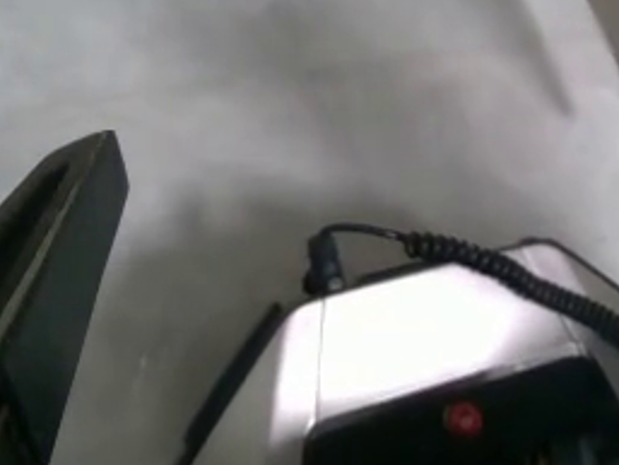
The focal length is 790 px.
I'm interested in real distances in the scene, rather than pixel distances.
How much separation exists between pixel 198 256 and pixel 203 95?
17.1cm

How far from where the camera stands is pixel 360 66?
0.875m

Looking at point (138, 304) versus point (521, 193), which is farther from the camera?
point (521, 193)

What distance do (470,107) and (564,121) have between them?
127mm

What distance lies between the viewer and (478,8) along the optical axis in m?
0.919

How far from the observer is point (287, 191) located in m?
0.841

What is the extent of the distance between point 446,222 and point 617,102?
28.7 cm

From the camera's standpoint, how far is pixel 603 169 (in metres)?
0.941

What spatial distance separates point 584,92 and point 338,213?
1.174ft

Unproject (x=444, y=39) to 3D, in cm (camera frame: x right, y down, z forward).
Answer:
(15.9, -22.7, 90.5)

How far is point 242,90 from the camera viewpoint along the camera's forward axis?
841 mm

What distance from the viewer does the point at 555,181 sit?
92.3 cm

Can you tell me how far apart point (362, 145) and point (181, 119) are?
19.8cm

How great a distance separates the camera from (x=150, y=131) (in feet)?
2.670

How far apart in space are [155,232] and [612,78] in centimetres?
59.2

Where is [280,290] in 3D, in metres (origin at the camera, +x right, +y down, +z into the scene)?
(-0.029, 0.060, 0.827)

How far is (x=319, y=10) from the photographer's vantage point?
87.1 cm

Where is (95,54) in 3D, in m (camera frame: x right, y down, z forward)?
(-0.219, -0.183, 0.807)

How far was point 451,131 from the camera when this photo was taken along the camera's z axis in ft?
2.933
